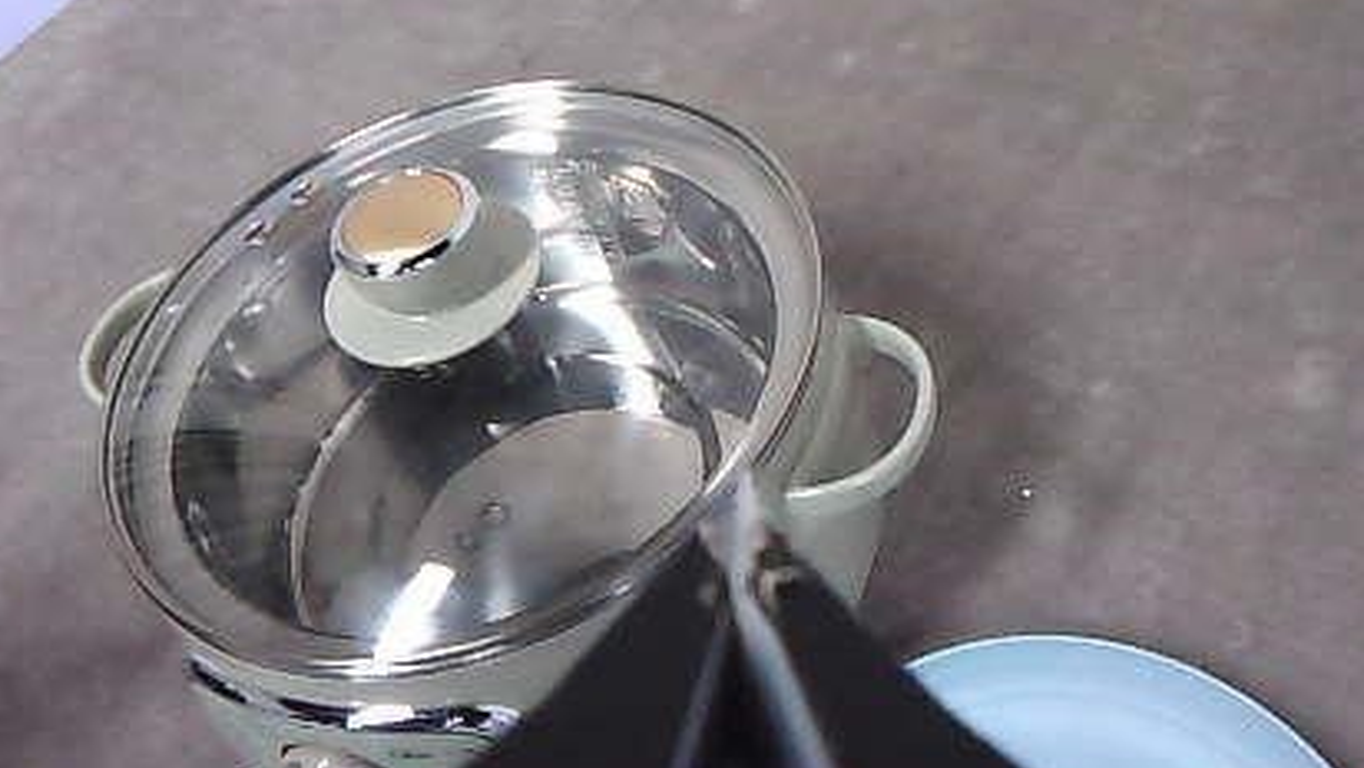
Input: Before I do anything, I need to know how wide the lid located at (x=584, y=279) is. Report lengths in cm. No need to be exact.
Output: 24
